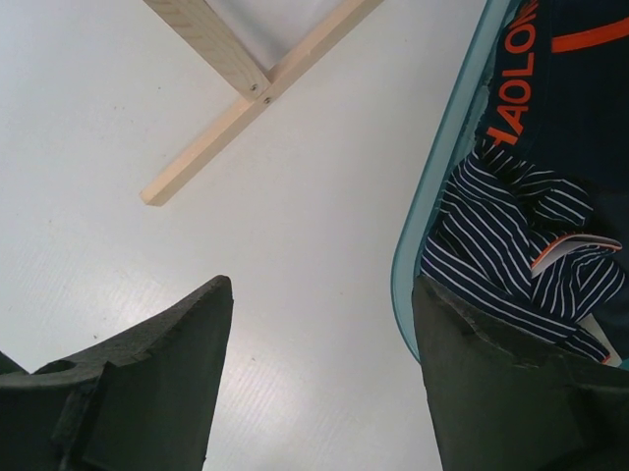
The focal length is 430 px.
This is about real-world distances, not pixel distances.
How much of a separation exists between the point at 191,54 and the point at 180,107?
0.05m

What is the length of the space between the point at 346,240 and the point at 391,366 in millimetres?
108

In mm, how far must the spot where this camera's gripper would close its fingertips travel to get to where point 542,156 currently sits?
151

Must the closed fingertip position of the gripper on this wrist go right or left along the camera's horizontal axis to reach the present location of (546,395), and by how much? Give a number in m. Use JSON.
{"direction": "right", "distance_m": 0.030}

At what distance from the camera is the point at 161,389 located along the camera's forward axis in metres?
0.08

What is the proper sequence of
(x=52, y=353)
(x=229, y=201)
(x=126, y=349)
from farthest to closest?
(x=52, y=353) → (x=229, y=201) → (x=126, y=349)

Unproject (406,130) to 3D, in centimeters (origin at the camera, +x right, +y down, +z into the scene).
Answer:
(7.5, -8.5, 34.2)

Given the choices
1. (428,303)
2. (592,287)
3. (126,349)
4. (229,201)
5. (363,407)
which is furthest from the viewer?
(229,201)

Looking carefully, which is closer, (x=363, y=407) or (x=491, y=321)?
(x=491, y=321)

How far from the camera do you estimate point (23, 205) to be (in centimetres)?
41.4

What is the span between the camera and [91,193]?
1.308 ft

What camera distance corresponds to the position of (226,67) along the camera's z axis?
282 millimetres

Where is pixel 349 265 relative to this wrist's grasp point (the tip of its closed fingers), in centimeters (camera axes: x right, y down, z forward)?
(2.6, 0.8, 19.9)

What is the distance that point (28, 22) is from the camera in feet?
1.37

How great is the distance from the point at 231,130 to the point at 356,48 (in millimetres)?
124

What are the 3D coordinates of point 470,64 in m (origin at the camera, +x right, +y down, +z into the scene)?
(0.096, -0.106, 0.257)

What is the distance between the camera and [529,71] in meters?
0.23

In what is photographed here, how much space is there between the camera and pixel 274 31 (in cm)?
36.6

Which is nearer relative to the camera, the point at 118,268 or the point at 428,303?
the point at 428,303

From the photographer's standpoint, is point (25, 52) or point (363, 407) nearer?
point (363, 407)

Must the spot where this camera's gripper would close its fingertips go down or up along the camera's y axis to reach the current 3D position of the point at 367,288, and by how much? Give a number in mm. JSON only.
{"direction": "down", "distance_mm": 27}

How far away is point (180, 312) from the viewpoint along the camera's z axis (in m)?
0.11

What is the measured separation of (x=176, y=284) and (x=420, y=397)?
0.23m

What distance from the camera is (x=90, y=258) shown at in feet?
1.30

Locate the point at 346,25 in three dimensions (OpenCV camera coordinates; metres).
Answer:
(0.026, -0.173, 0.345)

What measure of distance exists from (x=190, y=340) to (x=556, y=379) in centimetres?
7.7

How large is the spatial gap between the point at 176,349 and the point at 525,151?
0.20 meters
